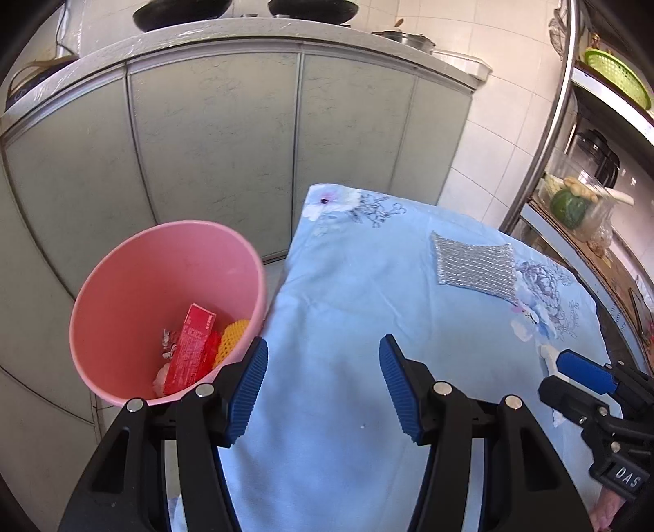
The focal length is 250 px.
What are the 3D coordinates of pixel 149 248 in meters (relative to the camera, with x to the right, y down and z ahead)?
(-0.224, -0.037, 0.264)

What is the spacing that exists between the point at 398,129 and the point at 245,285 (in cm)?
74.5

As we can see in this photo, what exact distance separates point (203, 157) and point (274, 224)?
0.317 metres

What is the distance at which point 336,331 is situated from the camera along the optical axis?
20.7cm

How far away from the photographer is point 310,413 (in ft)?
0.523

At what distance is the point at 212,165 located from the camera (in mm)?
525

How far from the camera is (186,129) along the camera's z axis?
0.427m

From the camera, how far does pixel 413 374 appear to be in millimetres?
86

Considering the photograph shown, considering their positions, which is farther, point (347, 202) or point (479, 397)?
point (347, 202)

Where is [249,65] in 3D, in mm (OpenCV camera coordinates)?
(-165, -464, 389)

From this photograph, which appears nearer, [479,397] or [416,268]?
[479,397]

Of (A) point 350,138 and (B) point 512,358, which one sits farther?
(A) point 350,138

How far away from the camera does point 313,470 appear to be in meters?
0.131

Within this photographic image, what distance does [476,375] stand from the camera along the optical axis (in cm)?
18.9

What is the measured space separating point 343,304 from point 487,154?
1.036m

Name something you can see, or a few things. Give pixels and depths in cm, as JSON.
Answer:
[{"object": "red carton", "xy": [190, 351], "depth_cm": 29.0}]

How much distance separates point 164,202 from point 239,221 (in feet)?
0.758

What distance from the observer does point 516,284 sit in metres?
0.281
